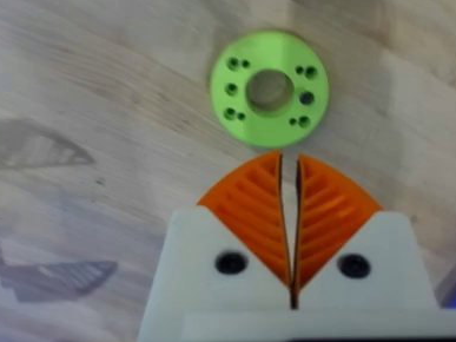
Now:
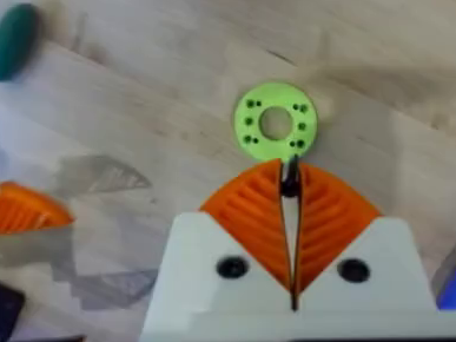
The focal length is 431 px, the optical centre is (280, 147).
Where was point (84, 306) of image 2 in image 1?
[20, 298]
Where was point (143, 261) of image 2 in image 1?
[90, 251]
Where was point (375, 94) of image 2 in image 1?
[410, 55]
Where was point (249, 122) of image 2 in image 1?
[232, 89]
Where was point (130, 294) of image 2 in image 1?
[77, 286]
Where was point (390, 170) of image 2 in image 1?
[415, 155]
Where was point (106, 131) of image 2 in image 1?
[21, 87]
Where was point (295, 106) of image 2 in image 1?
[298, 69]
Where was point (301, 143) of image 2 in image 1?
[304, 120]
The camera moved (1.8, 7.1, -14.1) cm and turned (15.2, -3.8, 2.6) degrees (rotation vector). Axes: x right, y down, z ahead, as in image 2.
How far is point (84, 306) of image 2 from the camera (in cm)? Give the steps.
In image 1: (20, 298)
Lens distortion: small
Corrected for the turn = (20, 298) rotated by (-15.2, 3.8, -2.6) degrees = (34, 447)
Shift in y = 447 - 306 = 141 px
Pixels from centre = 447 - 147 = 300 px
Depth = (focal length * move down - pixels from centre * move ahead) / shift = (431 * 7.1 - 300 * (-14.1)) / 141 = (3060.1 - (-4230)) / 141 = 7290.1 / 141 = 51.7 cm
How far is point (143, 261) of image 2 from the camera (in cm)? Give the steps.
In image 1: (90, 251)
Lens distortion: small
Corrected for the turn = (90, 251) rotated by (-15.2, 3.8, -2.6) degrees = (113, 388)
Shift in y = 388 - 261 = 127 px
Pixels from centre = 388 - 147 = 241 px
Depth = (focal length * move down - pixels from centre * move ahead) / shift = (431 * 7.1 - 241 * (-14.1)) / 127 = (3060.1 - (-3398.1)) / 127 = 6458.2 / 127 = 50.9 cm
